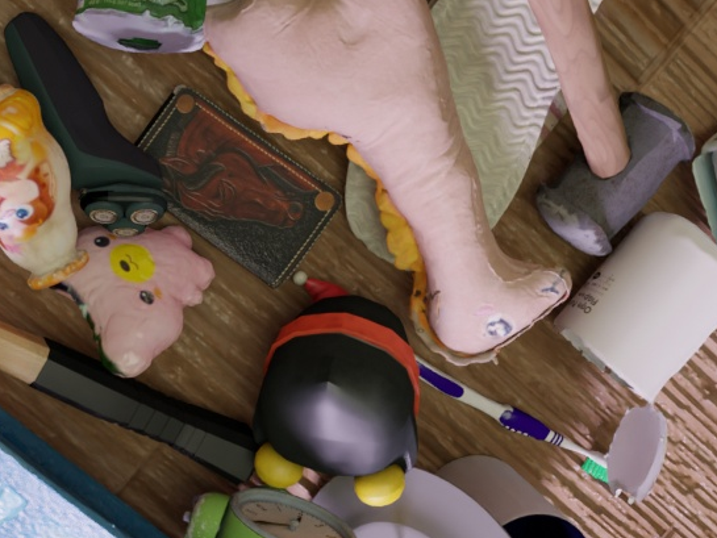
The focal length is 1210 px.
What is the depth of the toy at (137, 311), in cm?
70.4
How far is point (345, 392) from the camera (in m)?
0.666
